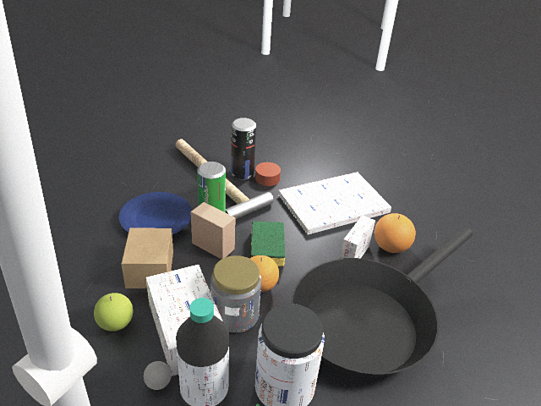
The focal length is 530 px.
Give the 3D distance separating the bottle at (x=203, y=356) and the book at (x=333, y=202). Give it in cm. Tell me briefly.
About 54.4 centimeters.
Is the can at (x=243, y=148) farther from the camera than the bottle at (x=203, y=356), or is it the other way around? Answer in a sentence.
My answer is the can.
What is the depth value of pixel (x=191, y=132)? Give it in cm. Answer in a sentence.
That's 134.4 centimeters.
At what distance from the camera does the book at (x=333, y=202) appear? Give it in cm. Tell me briefly.
Roughly 112.8 centimeters from the viewpoint.
